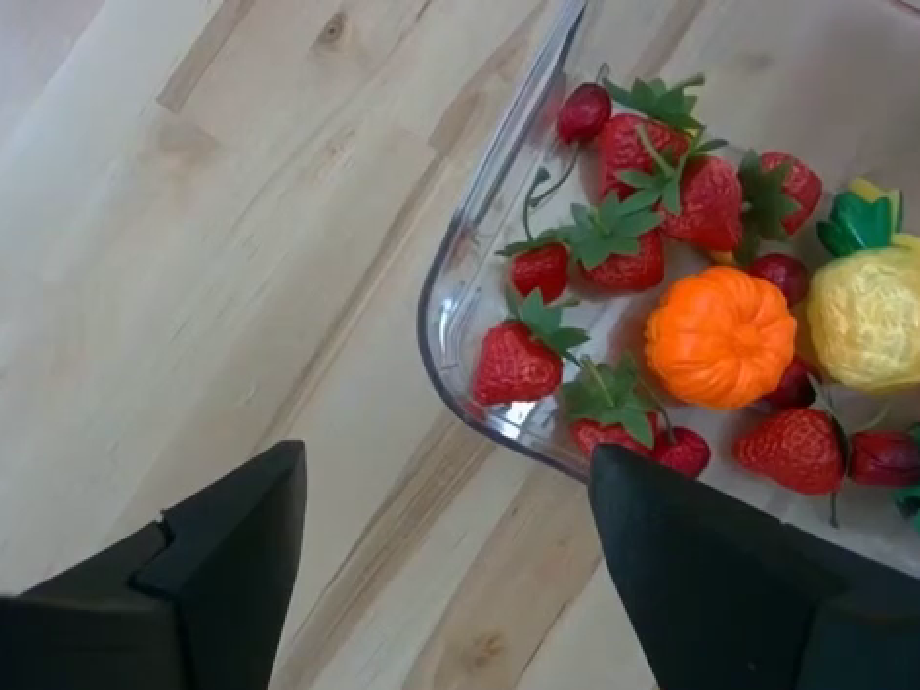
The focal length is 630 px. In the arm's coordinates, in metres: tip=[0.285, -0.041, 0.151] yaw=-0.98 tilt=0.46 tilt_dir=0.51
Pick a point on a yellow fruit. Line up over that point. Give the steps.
Yellow fruit: at (891, 309)
Going straight down, the gripper lands at: (403, 447)
Error right in the picture ≈ 0.163 m
Error up in the picture ≈ 0.047 m
Picture right, in the arm's axes = (cos(yaw), sin(yaw)) = (cos(-0.98), sin(-0.98)) = (0.557, -0.830)
Picture up, in the arm's axes = (-sin(yaw), cos(yaw)) = (0.830, 0.557)
Move = error right · picture right + error up · picture up = 0.163 · (0.557, -0.830) + 0.047 · (0.830, 0.557) = (0.130, -0.109) m
Target = tip + move = (0.285, -0.041) + (0.130, -0.109) = (0.415, -0.150) m
Distance to move = √(0.130² + (-0.109)²) = 0.170 m
Already lined up (within 0.02 m)? 0.170 ≥ 0.02, so no
